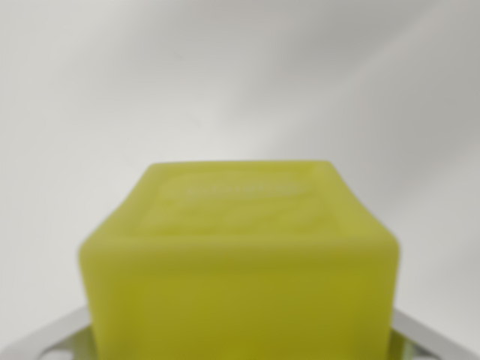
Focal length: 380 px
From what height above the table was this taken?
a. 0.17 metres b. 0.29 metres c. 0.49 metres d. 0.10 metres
b
